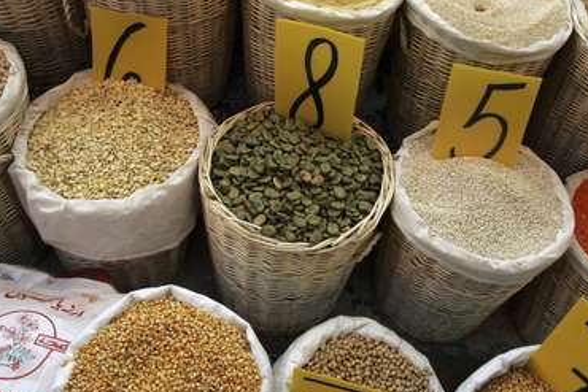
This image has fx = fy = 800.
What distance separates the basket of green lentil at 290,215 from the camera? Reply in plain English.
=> That's 1.4 m.
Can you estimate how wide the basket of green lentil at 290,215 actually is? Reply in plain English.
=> About 0.4 m across.
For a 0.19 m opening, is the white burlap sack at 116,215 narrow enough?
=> Nope.
